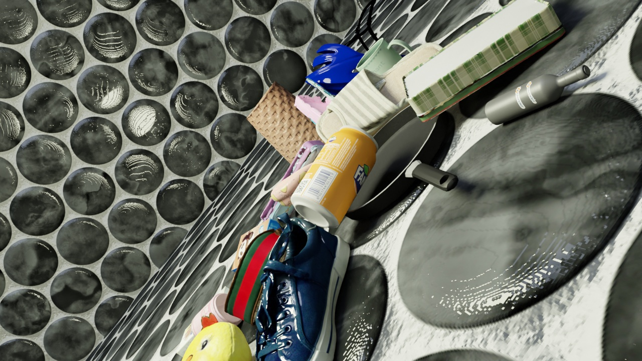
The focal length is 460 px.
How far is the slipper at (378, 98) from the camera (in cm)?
82.9
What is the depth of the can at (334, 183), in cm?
67.3
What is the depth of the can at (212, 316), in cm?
83.9
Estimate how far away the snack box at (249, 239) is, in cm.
98.6
